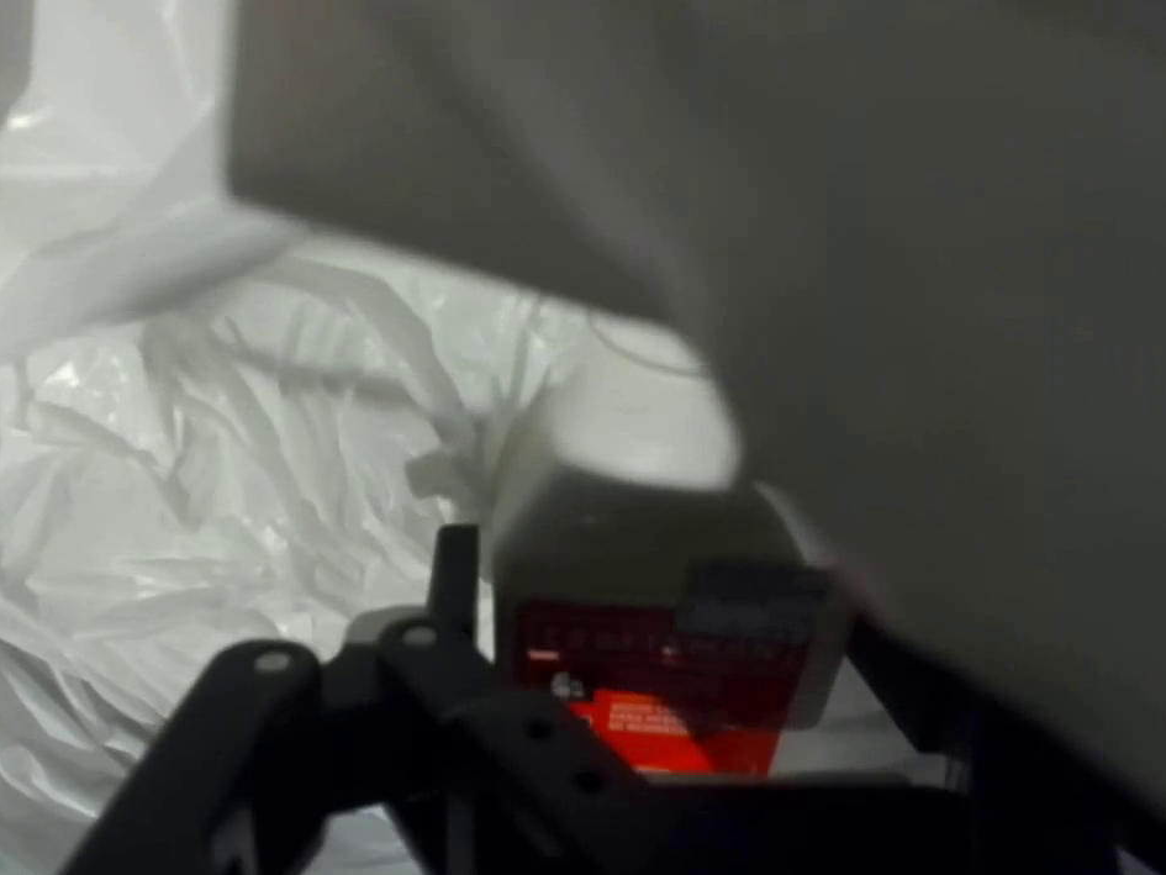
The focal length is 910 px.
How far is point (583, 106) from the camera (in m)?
0.12
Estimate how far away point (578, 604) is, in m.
0.15
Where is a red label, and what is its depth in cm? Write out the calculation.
Location: (680, 695)
Edge pixels: (518, 678), (791, 700)
Apparent size = sqrt((791 - 518)**2 + (700 - 678)**2) = 274 px
Physical size ~ 4.6 cm
Depth = focal length * physical size / apparent size = 910 * 4.6 / 274 = 15.3 cm
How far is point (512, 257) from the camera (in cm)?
13.8
